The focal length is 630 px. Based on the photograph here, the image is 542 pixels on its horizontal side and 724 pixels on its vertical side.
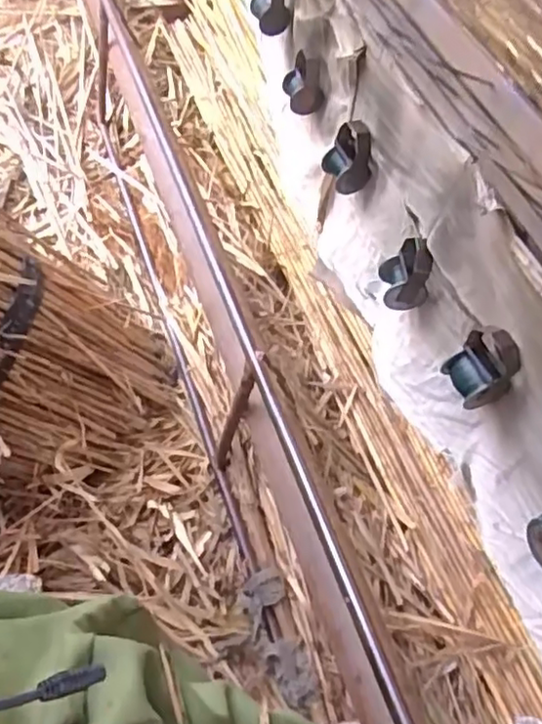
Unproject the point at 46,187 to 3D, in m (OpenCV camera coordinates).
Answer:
(-0.491, -0.382, 1.344)

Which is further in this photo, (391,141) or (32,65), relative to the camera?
(32,65)

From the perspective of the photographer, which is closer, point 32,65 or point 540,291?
point 540,291

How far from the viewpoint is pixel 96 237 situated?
4.176ft

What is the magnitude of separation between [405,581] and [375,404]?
29.0 cm

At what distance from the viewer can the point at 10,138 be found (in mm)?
1370

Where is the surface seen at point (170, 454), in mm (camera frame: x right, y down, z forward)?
(-168, 153, 1052)

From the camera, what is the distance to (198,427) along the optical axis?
3.690ft

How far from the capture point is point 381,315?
789 millimetres

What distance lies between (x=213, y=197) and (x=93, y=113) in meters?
0.381

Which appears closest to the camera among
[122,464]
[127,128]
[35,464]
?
[35,464]

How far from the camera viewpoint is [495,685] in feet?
2.924

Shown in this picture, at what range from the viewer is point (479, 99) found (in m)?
0.545

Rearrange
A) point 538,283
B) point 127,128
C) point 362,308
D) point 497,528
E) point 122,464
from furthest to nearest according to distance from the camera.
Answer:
point 127,128
point 122,464
point 362,308
point 497,528
point 538,283

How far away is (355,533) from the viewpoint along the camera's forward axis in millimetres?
989

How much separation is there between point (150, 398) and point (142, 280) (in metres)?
0.280

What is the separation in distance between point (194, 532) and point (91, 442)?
21.3 centimetres

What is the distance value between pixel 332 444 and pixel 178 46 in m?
1.230

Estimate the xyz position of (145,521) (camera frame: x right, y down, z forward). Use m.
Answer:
(-0.195, 0.244, 0.978)

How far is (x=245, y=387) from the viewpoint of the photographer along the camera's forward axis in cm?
89.3

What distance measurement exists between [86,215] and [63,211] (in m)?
0.048

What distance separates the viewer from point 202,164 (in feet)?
4.921

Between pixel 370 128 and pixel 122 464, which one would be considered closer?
pixel 370 128
